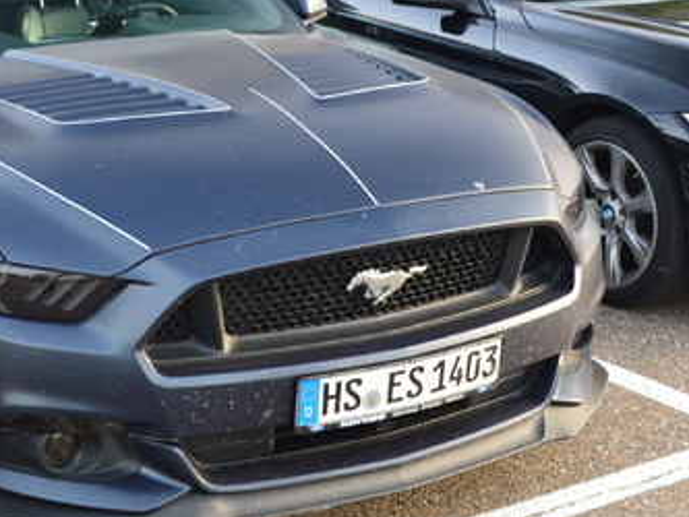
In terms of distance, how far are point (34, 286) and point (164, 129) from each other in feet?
2.08

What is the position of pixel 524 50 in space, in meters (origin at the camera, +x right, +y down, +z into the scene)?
(0.68, -0.78, 5.27)

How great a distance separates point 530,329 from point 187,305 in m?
0.85

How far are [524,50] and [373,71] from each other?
148 cm

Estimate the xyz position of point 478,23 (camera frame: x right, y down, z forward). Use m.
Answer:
(0.53, -0.93, 5.53)

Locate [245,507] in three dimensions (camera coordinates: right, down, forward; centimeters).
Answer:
(-21, 52, 294)

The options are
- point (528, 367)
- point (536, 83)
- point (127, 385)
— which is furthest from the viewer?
point (536, 83)

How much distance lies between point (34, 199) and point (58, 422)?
19.6 inches

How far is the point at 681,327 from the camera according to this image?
4816 millimetres

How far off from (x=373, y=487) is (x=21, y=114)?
127 cm

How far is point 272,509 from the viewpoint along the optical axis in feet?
9.71

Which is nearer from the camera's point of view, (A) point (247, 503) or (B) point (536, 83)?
(A) point (247, 503)

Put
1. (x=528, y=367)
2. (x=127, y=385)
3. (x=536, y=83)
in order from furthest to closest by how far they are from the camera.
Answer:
(x=536, y=83)
(x=528, y=367)
(x=127, y=385)

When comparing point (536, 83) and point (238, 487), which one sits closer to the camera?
point (238, 487)

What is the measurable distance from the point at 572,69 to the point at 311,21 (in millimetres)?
993

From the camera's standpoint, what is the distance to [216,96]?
3590 millimetres

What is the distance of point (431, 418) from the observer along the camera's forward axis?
10.6ft

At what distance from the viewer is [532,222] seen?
10.9 feet

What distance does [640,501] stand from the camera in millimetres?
3568

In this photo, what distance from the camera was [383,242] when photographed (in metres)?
3.05

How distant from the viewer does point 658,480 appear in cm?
369

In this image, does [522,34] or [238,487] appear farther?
[522,34]

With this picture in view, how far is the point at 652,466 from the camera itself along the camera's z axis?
3770 mm
